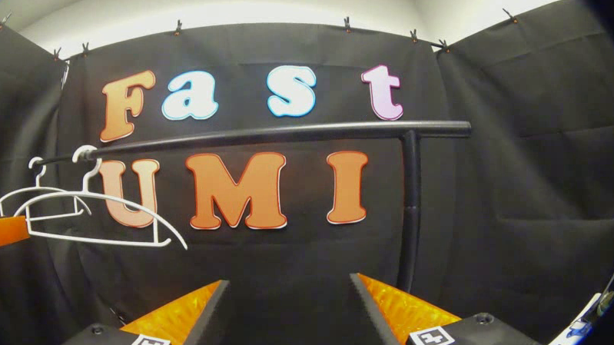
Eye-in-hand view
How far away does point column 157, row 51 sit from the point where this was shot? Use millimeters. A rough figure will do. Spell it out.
eight hundred sixty-nine millimetres
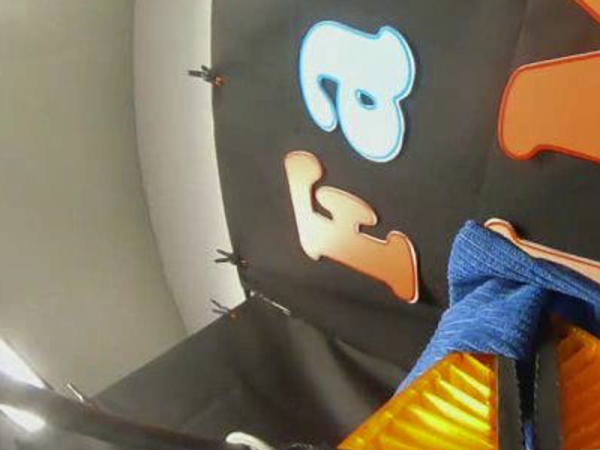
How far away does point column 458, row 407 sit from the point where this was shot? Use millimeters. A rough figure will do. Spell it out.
ninety-six millimetres
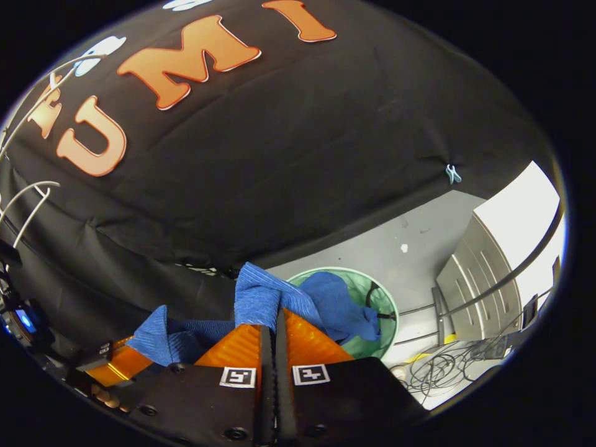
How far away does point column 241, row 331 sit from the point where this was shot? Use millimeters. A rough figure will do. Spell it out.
ninety-seven millimetres
